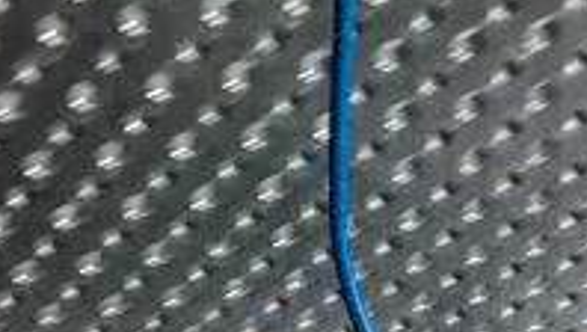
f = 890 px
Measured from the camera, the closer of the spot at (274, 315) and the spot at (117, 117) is the spot at (117, 117).
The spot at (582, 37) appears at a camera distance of 23.8 centimeters.
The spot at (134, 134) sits 25.8 centimeters from the camera.
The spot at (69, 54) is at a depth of 24.2 centimeters.
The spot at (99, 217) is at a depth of 27.7 centimeters.
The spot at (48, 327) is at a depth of 30.8 centimeters.
